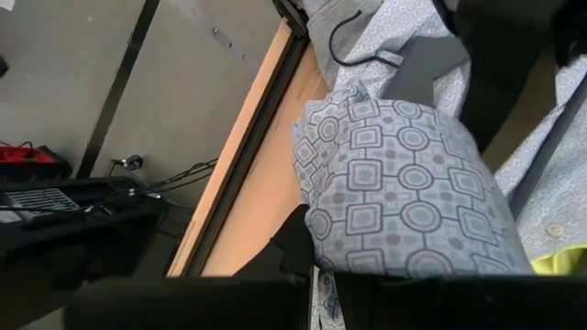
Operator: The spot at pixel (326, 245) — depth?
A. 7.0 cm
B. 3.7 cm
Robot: A.
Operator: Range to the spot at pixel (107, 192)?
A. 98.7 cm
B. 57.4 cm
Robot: A.
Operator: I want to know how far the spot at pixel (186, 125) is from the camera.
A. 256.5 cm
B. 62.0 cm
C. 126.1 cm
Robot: C.
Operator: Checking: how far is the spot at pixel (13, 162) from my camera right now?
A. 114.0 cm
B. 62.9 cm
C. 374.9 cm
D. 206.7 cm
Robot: A.
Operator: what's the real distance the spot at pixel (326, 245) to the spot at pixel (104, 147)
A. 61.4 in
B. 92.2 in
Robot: A.
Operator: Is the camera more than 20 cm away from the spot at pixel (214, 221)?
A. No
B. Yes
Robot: B.
